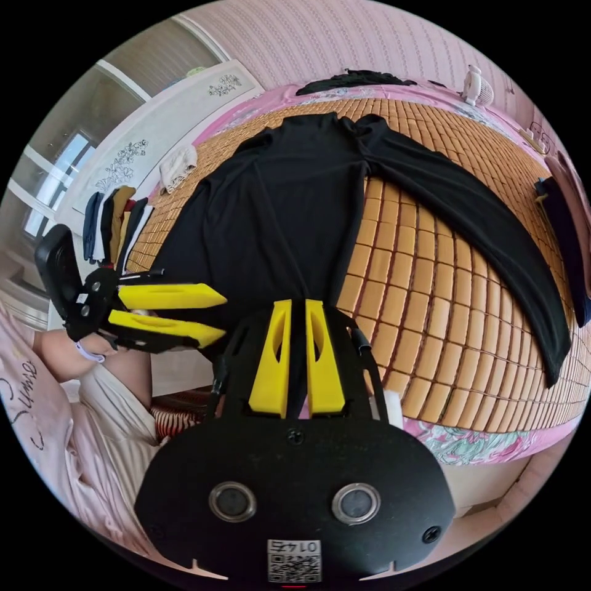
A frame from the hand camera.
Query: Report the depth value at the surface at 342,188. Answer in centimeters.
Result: 18.8 centimeters
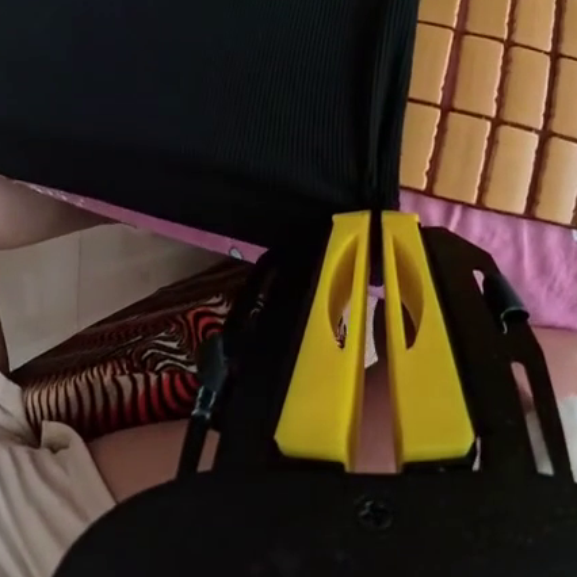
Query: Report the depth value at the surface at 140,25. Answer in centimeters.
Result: 15.7 centimeters
